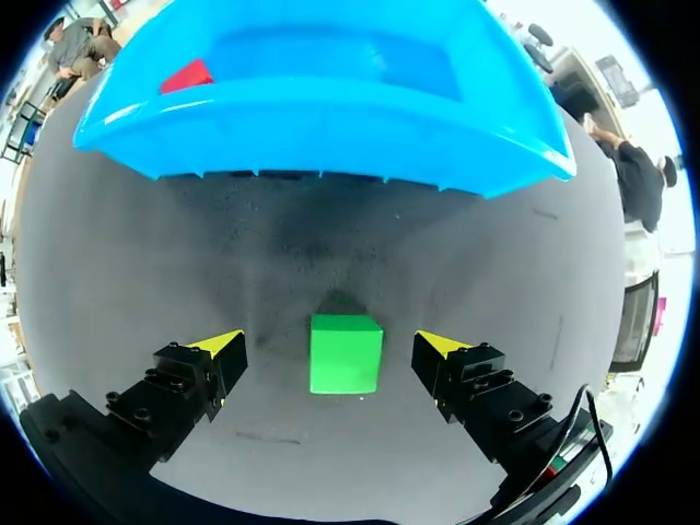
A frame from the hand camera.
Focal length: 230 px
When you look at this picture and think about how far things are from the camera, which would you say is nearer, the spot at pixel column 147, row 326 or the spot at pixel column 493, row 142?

spot at pixel column 493, row 142

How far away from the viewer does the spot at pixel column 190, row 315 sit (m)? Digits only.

0.108

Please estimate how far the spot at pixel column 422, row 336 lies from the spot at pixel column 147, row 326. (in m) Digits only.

0.159

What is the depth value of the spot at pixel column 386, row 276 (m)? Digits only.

0.118

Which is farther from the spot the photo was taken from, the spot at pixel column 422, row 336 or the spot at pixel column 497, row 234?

spot at pixel column 497, row 234

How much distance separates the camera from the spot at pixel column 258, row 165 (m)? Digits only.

0.106

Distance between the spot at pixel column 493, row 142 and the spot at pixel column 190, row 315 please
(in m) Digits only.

0.163

